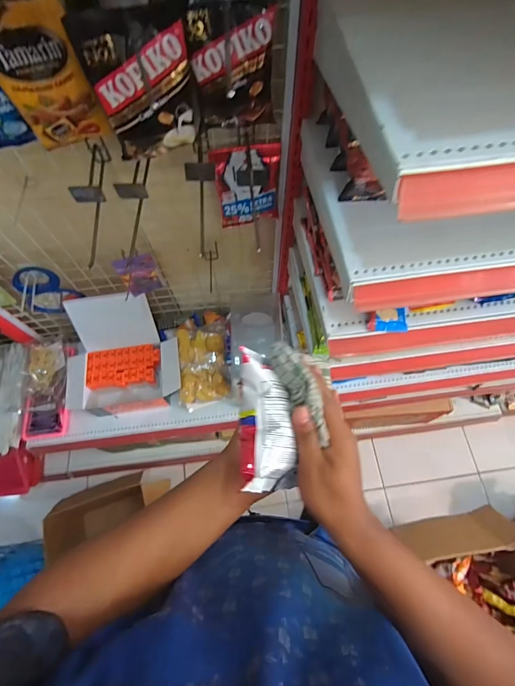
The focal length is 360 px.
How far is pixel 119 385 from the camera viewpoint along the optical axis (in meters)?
1.160

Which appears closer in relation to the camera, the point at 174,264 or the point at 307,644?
the point at 307,644

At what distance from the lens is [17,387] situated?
116.2cm

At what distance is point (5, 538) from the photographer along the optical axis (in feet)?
4.967

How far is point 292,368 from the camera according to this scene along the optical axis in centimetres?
37.0

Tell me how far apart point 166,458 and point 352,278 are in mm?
1309

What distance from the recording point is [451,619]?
0.331m

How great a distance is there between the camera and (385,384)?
103.7cm

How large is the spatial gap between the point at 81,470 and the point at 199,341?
0.779 m

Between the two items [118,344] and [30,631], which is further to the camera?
[118,344]

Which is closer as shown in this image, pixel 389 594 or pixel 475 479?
pixel 389 594

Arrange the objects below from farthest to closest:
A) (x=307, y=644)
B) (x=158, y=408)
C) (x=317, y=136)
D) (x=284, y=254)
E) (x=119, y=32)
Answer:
(x=158, y=408), (x=284, y=254), (x=317, y=136), (x=119, y=32), (x=307, y=644)

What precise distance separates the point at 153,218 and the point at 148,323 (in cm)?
37.5

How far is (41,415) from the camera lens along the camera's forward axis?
113.0cm

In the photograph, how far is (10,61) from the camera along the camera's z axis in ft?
1.547

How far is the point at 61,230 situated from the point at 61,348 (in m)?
0.479

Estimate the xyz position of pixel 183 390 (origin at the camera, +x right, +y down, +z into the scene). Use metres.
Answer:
(-0.231, 0.147, 1.136)

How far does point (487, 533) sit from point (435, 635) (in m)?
0.785

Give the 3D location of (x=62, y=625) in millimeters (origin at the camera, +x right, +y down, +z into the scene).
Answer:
(-179, 259, 344)

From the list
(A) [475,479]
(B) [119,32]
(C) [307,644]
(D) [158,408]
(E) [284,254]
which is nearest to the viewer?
(C) [307,644]

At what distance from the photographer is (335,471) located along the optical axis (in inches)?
14.09

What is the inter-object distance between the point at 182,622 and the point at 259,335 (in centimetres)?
92.5

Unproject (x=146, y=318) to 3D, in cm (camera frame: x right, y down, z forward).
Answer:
(-34.7, -7.7, 113.4)
